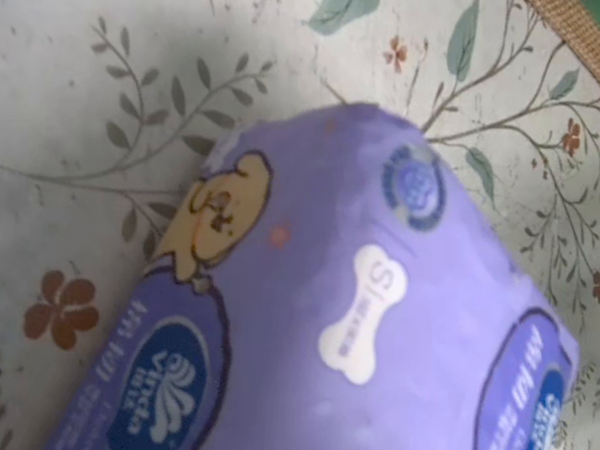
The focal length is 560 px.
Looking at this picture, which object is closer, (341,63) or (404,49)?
(341,63)

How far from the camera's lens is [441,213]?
0.349 ft

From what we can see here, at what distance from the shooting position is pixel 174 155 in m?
0.14

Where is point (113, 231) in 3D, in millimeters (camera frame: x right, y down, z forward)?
(-44, 1, 127)

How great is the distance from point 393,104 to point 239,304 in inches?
4.72

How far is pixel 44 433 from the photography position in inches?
4.48

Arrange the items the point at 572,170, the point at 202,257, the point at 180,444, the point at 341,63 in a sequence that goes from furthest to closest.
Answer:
1. the point at 572,170
2. the point at 341,63
3. the point at 202,257
4. the point at 180,444

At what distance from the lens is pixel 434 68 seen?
0.691ft

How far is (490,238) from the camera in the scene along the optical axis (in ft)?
0.39

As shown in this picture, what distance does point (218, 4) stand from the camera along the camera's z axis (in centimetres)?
14.9

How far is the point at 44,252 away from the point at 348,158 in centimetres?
6.6

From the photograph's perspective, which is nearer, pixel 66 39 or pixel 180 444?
pixel 180 444

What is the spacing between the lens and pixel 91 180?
0.12 meters

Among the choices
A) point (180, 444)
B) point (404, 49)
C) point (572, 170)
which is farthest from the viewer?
point (572, 170)

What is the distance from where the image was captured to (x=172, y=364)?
9.2 centimetres

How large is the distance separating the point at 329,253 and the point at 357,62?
0.10m

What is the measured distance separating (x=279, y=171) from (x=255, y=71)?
5.9 centimetres

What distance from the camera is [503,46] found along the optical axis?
0.24m

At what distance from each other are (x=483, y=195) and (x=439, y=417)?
14.6cm

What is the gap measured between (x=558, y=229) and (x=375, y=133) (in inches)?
7.91

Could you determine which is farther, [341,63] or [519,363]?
[341,63]

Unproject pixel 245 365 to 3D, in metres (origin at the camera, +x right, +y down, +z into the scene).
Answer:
(-0.009, 0.021, 0.086)

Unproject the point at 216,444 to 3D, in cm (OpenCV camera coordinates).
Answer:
(-1.3, 3.1, 8.1)
